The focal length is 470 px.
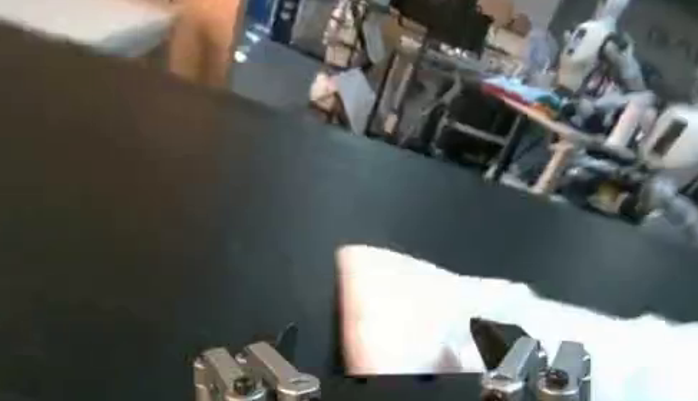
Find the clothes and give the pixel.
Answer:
(671,387)

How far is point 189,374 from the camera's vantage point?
21.0 cm

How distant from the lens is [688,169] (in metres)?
1.917

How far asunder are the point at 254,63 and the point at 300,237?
4.751 meters

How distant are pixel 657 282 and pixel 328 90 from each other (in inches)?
132.43

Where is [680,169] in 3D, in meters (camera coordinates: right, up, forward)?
(1.387, 0.129, 1.933)

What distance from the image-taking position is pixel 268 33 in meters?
6.703

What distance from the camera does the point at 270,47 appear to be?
5.928m

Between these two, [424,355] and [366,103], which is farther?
[366,103]

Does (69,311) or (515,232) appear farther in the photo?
(515,232)

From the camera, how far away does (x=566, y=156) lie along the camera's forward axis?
182.8cm

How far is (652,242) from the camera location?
2.210ft

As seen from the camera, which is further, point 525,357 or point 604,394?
point 604,394

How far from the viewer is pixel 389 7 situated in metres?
2.987

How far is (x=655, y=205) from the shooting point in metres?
1.694

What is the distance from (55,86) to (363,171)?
29.9 centimetres

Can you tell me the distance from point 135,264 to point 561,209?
1.882ft

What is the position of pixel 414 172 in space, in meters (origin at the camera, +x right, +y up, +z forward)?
(0.080, 0.033, 0.571)
